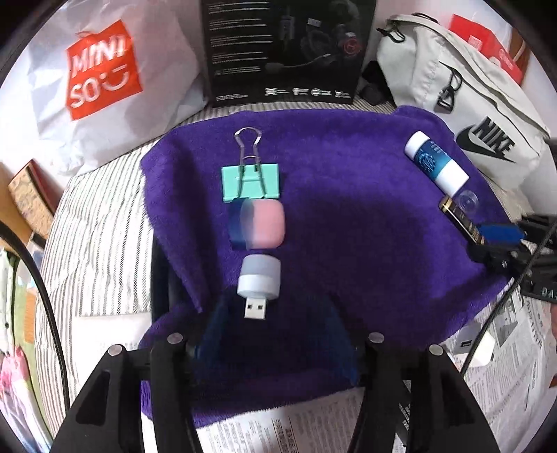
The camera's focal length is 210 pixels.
Looking through the camera, point [405, 173] is about 186 millimetres away.
Point [318, 158] has a depth from the camera of 187 millimetres.
In this image, the depth of point [118, 154] is roughly 193 millimetres.
